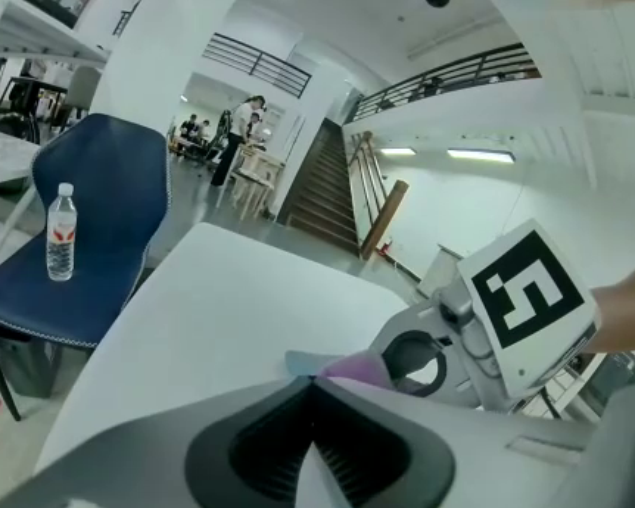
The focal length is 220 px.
**Question:** Find the depth of pixel (118, 208). Answer in meters. Round it. Just the number.
**Answer:** 0.46

**Question:** What's the range from the camera to pixel (192, 268) (meters)? Round it. Just the number.
**Answer:** 0.29

**Question:** Of pixel (414, 136) and pixel (447, 117), which lies nearer to the camera?
**Answer:** pixel (447, 117)

